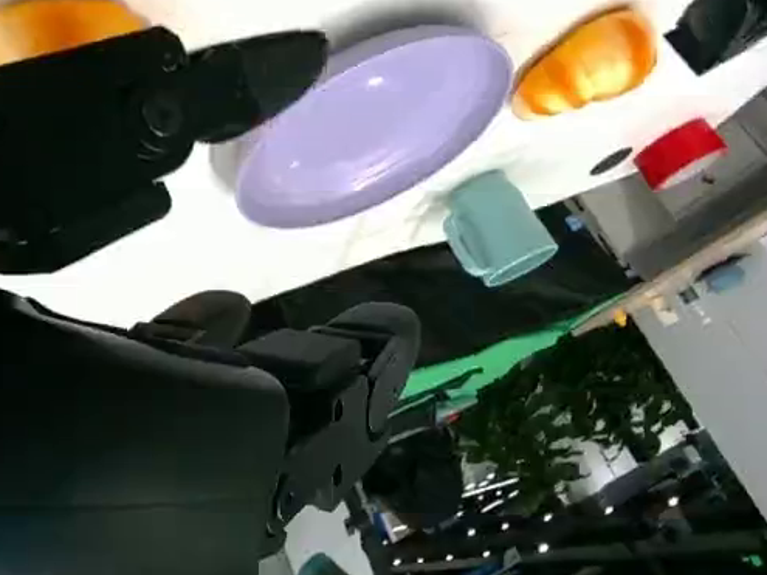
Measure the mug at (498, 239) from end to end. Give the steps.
True size ~ 11.3 cm
Edge pixels: (460, 185), (522, 274)
Size in the image = sqrt((522 - 460)**2 + (274 - 185)**2) = 108 px
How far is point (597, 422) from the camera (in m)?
4.358
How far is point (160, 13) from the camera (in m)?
0.260
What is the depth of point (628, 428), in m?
4.294
